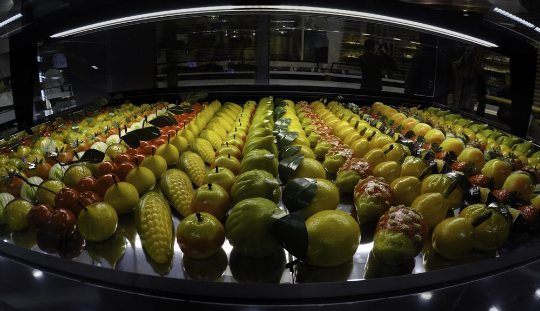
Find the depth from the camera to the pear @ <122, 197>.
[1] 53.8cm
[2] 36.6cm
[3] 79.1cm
[1] 53.8cm

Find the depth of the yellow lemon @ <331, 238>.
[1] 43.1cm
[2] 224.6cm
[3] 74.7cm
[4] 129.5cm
[1] 43.1cm

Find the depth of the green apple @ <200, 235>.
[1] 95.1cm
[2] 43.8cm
[2] 43.8cm

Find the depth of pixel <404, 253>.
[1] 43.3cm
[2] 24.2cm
[1] 43.3cm

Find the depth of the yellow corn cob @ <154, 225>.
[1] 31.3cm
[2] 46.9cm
[2] 46.9cm

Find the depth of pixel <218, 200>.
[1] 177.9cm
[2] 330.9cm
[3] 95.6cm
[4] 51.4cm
[4] 51.4cm

